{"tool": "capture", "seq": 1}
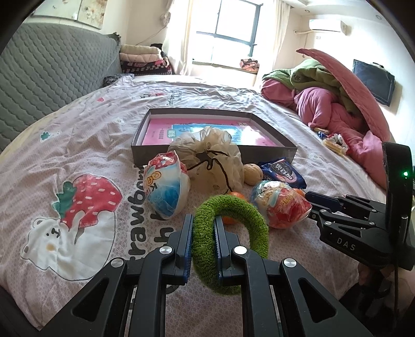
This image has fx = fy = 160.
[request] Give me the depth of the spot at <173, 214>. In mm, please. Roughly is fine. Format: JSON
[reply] {"answer_mm": 150}
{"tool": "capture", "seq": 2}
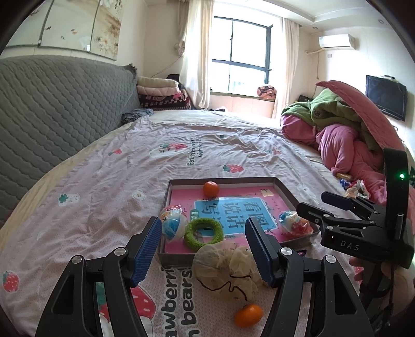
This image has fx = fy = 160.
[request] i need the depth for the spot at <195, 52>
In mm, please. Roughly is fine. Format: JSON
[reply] {"answer_mm": 2022}
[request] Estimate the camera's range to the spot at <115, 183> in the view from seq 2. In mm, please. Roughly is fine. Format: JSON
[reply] {"answer_mm": 400}
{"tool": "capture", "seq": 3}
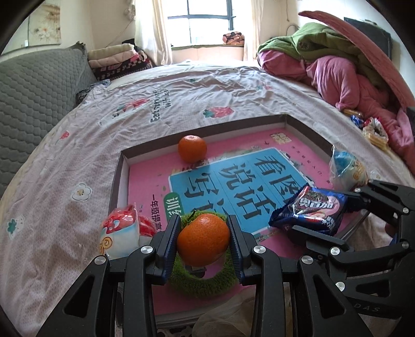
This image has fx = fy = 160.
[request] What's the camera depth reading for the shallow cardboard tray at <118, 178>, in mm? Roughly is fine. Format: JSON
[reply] {"answer_mm": 181}
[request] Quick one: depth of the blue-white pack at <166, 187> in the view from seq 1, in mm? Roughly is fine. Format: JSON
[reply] {"answer_mm": 145}
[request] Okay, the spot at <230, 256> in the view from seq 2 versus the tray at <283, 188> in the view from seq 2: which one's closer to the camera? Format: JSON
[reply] {"answer": "spot at <230, 256> in the view from seq 2"}
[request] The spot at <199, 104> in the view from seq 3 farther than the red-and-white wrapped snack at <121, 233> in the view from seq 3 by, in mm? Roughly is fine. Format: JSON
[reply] {"answer_mm": 283}
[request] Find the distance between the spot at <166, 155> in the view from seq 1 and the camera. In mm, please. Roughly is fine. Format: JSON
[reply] {"answer_mm": 166}
